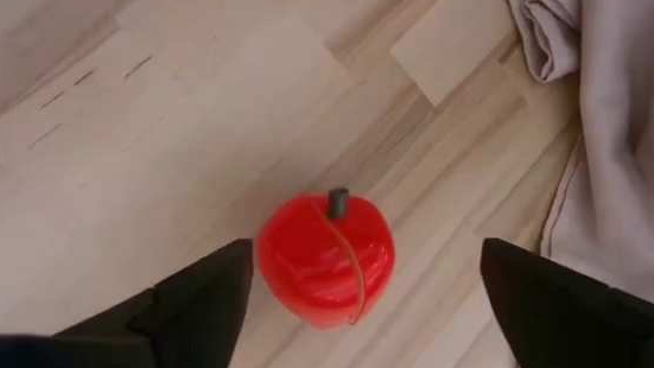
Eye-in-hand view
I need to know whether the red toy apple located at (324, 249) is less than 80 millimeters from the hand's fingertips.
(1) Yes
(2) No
(1)
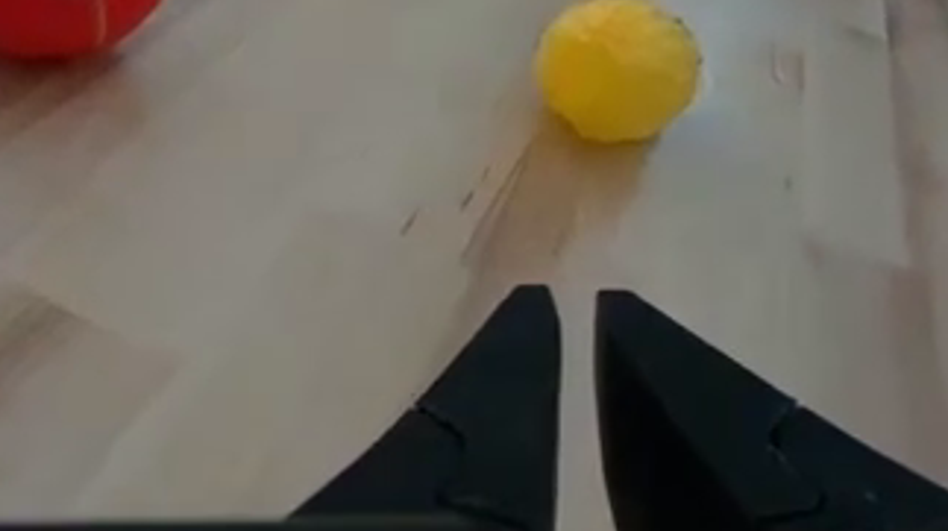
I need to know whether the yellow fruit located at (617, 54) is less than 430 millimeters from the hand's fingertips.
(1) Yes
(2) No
(1)
